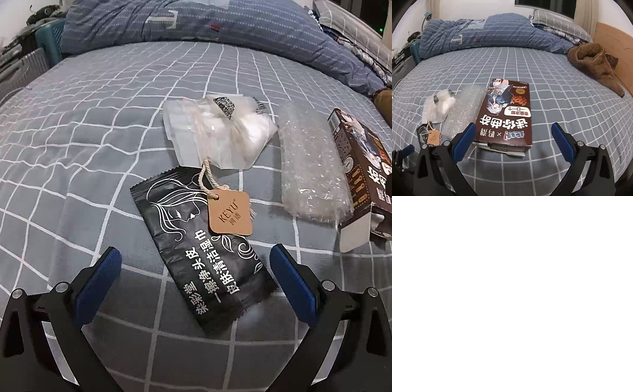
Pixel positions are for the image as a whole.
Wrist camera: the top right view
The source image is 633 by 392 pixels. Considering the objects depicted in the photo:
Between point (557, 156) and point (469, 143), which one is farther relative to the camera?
point (557, 156)

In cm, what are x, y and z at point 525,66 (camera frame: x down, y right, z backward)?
(-14.7, 5.0, -41.0)

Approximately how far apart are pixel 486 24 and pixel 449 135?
750 millimetres

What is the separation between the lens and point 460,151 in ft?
0.204

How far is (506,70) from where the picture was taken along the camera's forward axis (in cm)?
36.4

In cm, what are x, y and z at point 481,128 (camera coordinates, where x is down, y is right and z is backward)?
(4.6, -5.1, -13.0)

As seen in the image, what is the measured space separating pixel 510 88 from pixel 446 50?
0.828 meters

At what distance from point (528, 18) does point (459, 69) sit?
755 millimetres

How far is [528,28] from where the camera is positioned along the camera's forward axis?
561mm

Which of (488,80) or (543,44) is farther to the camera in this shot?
(543,44)

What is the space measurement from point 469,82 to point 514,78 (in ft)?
0.511

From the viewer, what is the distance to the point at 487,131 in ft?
0.419

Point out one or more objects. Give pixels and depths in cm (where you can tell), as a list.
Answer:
- tag [433, 138]
- blue quilt [490, 33]: 54.6 cm
- brown fleece garment [595, 65]
- snack box [508, 114]: 15.0 cm
- wooden headboard [615, 45]
- bubble wrap [464, 108]: 16.8 cm

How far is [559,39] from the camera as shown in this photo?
0.622 metres

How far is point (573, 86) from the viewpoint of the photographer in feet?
1.025

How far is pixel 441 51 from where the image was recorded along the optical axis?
1.877 feet

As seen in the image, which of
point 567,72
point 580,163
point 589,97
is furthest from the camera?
point 567,72

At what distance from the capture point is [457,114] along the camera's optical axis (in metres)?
0.159
